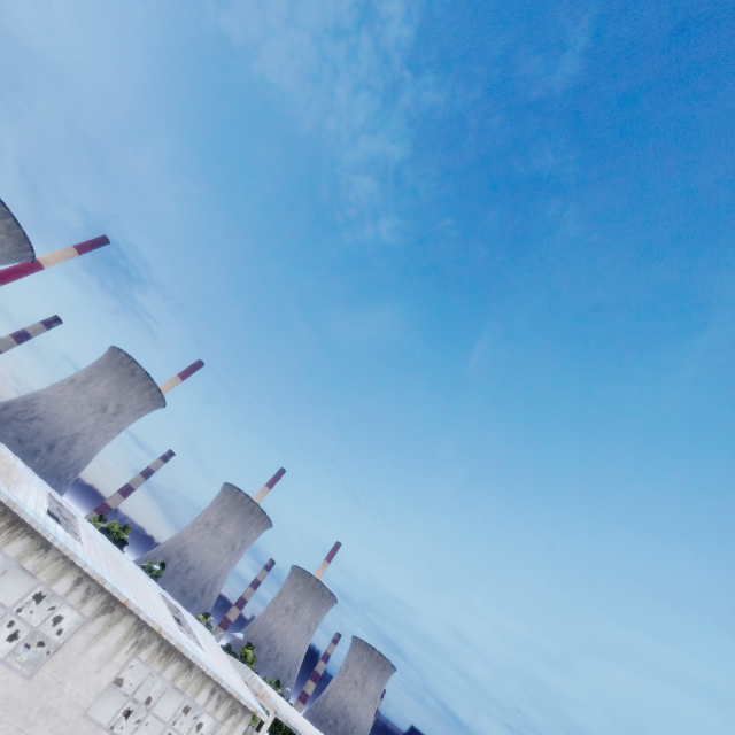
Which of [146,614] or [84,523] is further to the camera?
[84,523]

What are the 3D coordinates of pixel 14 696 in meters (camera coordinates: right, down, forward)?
(-11.61, 10.81, 12.08)

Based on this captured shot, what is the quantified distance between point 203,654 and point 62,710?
553 centimetres

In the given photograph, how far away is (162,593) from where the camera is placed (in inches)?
837

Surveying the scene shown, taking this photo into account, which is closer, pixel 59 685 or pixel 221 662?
pixel 59 685

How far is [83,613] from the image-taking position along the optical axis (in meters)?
13.6

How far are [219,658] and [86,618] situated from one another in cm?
894

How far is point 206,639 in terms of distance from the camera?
20.8 metres

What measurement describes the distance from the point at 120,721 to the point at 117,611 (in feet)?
40.7

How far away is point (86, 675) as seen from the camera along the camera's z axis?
44.0 ft

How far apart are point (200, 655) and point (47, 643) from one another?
1663 cm

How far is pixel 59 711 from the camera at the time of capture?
12781 millimetres

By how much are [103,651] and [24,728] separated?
2.53 m

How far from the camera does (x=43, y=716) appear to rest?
1249 cm

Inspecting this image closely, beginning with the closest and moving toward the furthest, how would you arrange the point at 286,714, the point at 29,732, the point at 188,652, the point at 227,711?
the point at 29,732 < the point at 188,652 < the point at 227,711 < the point at 286,714

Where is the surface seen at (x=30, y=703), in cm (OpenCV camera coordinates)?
(-1130, 1126, 1232)

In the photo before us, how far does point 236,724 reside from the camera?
1683 cm

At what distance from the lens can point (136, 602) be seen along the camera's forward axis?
14.8 metres

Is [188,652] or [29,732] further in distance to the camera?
[188,652]

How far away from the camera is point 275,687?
63938 millimetres

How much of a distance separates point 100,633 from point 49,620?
17.0m

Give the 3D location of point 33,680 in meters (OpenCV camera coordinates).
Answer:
(-11.30, 10.60, 12.45)

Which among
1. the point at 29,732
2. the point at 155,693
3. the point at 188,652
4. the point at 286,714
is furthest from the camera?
the point at 286,714
